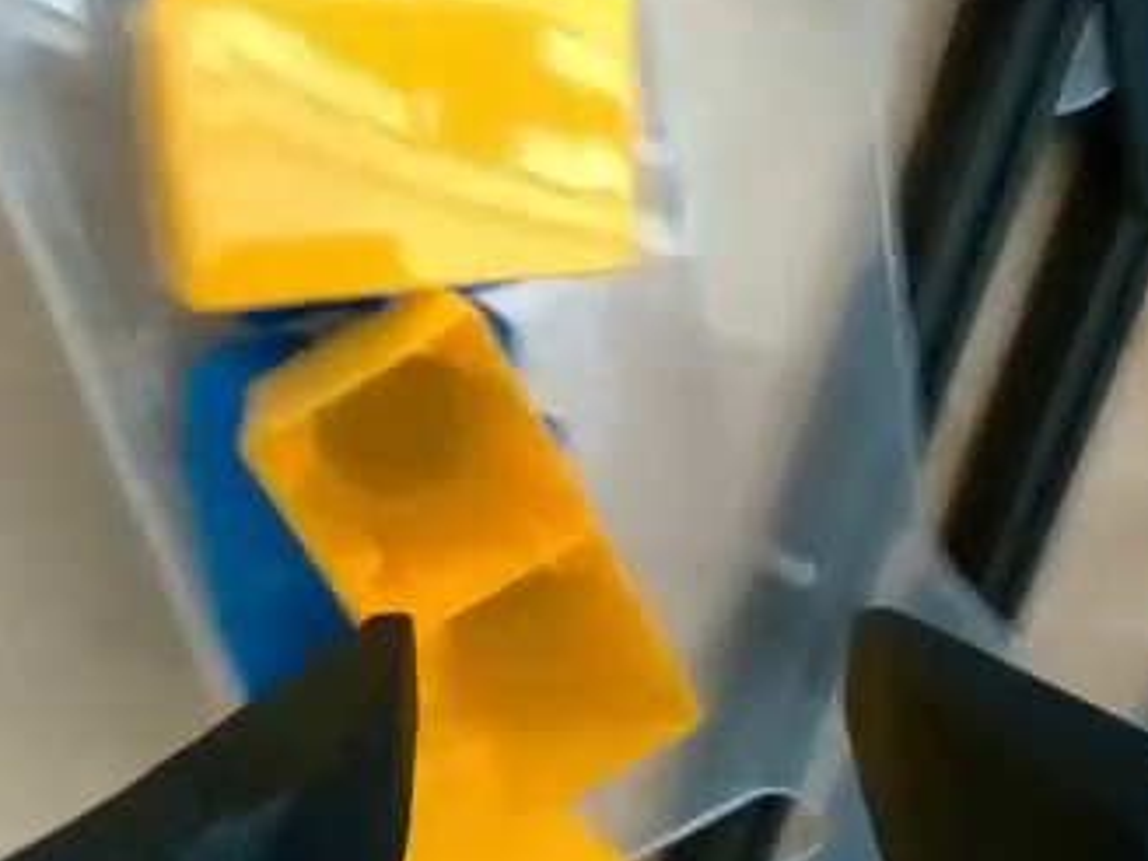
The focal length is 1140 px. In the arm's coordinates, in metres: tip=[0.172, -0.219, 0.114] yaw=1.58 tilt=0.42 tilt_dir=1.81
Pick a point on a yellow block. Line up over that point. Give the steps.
Yellow block: at (400, 453)
Where the gripper would land: (501, 578)
Error right in the image ~ -0.010 m
Error up in the image ~ 0.015 m
Image right, in the arm's axes = (cos(yaw), sin(yaw)) = (cos(1.58), sin(1.58)) = (-0.009, 1.000)
Image up, in the arm's axes = (-sin(yaw), cos(yaw)) = (-1.000, -0.009)
Move = error right * image right + error up * image up = -0.010 * (-0.009, 1.000) + 0.015 * (-1.000, -0.009) = (-0.015, -0.010) m
Target = tip + move = (0.172, -0.219) + (-0.015, -0.010) = (0.157, -0.229) m
Length of the move = sqrt((-0.015)**2 + (-0.010)**2) = 0.018 m
Lined up before moving (within 0.02 m)? 0.018 < 0.02, so yes
